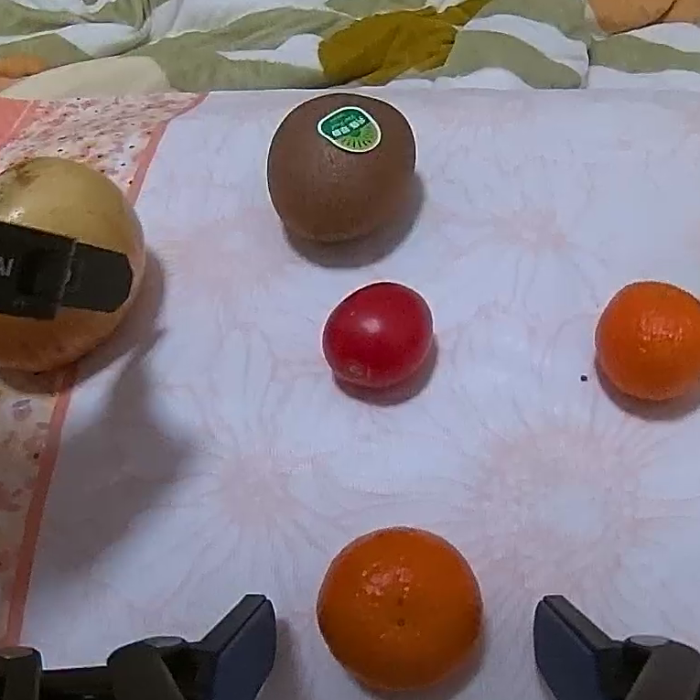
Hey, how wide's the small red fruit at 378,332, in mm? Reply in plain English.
I'd say 31 mm.
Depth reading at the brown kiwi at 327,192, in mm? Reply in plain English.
It's roughly 210 mm from the lens.
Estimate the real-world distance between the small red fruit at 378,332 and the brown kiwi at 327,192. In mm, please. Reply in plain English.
I get 58 mm.
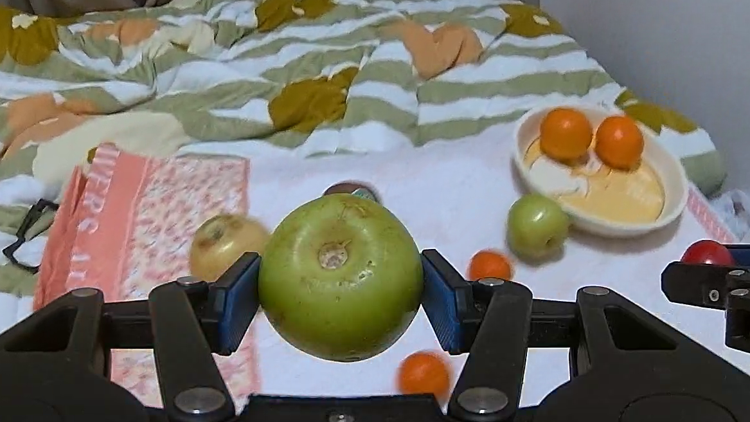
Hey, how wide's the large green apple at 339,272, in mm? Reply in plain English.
I'd say 46 mm.
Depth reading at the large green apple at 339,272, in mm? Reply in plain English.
It's roughly 124 mm from the lens.
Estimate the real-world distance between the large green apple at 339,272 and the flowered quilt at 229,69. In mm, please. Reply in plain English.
I get 876 mm.
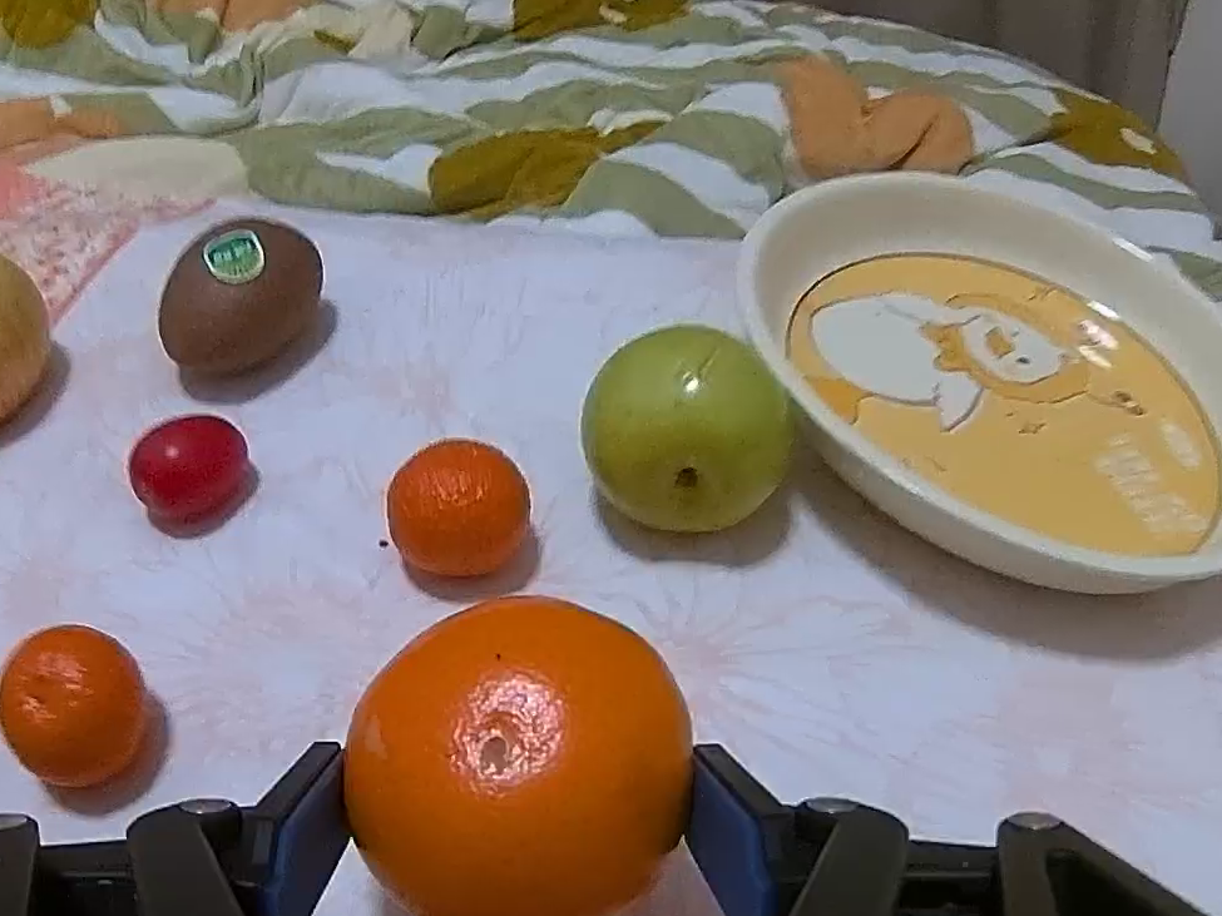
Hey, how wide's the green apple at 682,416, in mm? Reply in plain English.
I'd say 53 mm.
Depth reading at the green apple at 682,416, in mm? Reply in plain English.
It's roughly 222 mm from the lens.
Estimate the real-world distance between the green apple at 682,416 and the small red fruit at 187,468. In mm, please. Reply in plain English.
I get 132 mm.
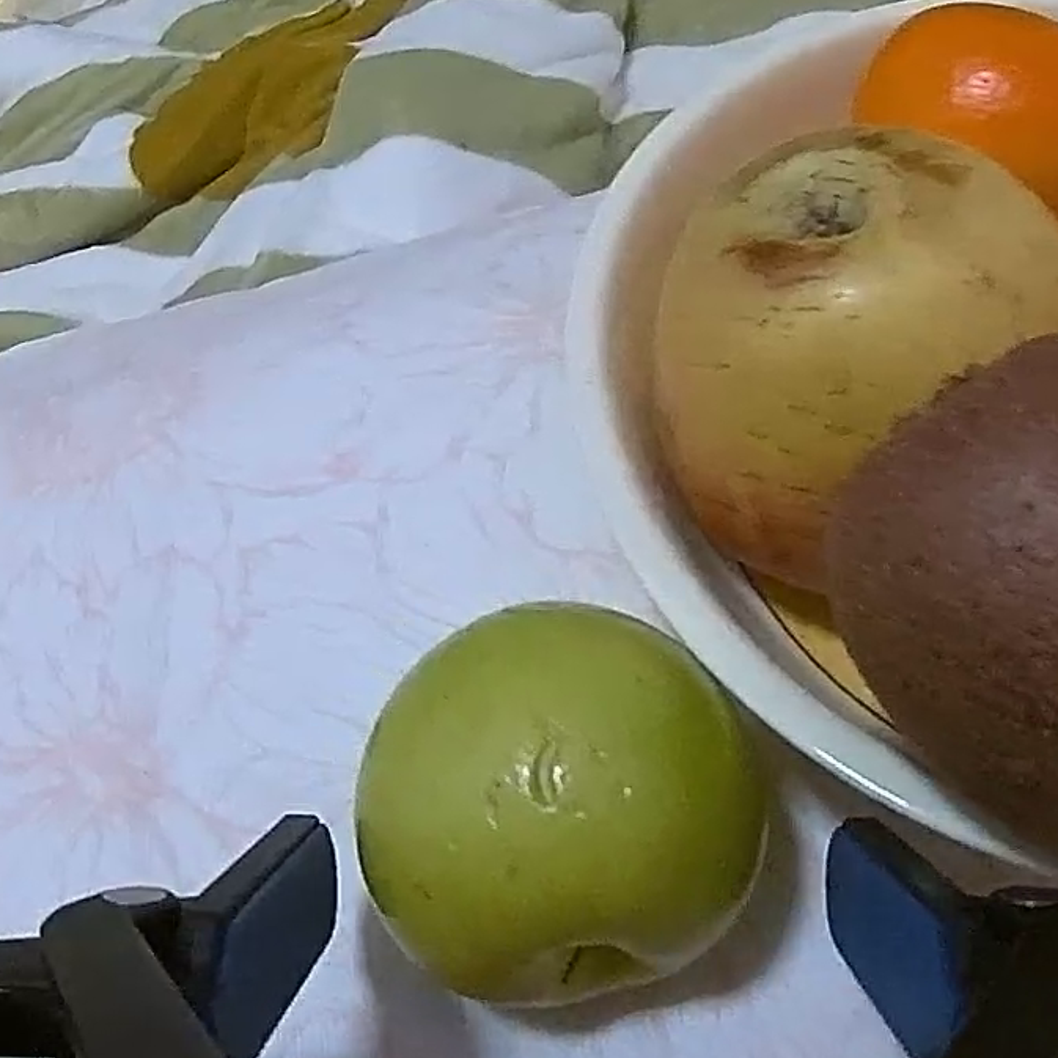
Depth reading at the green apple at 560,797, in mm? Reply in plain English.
It's roughly 137 mm from the lens.
